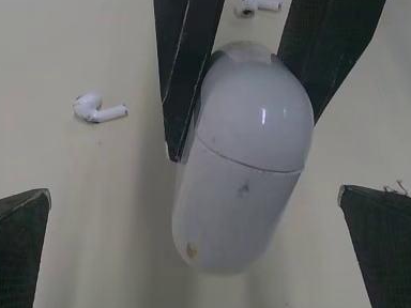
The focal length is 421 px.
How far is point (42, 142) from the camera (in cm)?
23.5
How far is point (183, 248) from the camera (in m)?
0.094
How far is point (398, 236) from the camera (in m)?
0.078
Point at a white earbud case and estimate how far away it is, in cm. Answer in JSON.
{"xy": [241, 159], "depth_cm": 7.8}
